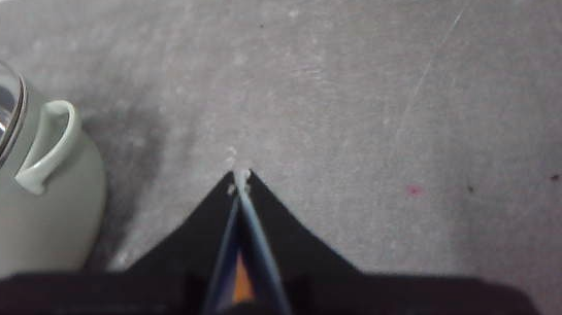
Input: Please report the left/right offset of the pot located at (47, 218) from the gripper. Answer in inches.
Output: 5.5in to the left.
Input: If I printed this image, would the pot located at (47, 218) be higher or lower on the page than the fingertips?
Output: Lower.
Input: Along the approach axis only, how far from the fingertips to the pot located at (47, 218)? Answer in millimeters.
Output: 167mm.
